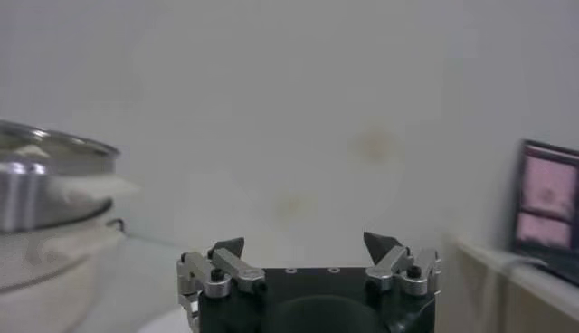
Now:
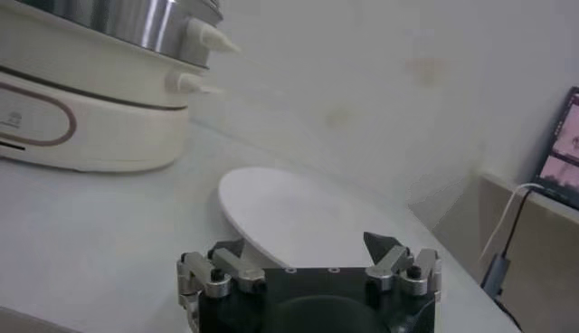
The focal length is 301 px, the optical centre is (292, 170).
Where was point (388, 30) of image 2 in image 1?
[324, 114]
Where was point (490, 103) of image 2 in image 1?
[445, 169]
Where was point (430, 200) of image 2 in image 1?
hidden
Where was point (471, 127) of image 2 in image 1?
[432, 195]
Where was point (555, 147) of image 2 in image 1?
[523, 202]
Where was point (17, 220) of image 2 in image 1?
out of view
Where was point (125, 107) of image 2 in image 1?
out of view
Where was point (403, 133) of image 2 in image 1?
[362, 214]
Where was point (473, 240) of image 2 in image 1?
[467, 318]
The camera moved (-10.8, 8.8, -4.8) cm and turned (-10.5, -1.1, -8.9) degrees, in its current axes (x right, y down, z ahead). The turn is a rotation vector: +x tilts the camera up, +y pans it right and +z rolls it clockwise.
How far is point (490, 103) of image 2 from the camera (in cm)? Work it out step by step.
Same point in image 1: (445, 169)
Lens distortion: small
With the camera's turn undone = (445, 169) rotated by (10.5, 1.1, 8.9) degrees = (457, 138)
Disparity in y = 138 − 103 = 35 px
Pixels from centre = 138 − 170 = -32 px
Depth = (focal length × move down − pixels from centre × move ahead) ÷ disparity = (301 × 8.8 − (-32) × (-4.8)) ÷ 35 = (2648.8 − 153.6) ÷ 35 = 2495.2 ÷ 35 = 71.3 cm
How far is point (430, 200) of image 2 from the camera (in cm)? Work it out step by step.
Same point in image 1: hidden, so can't triangulate
Estimated depth ≈ 77.4 cm
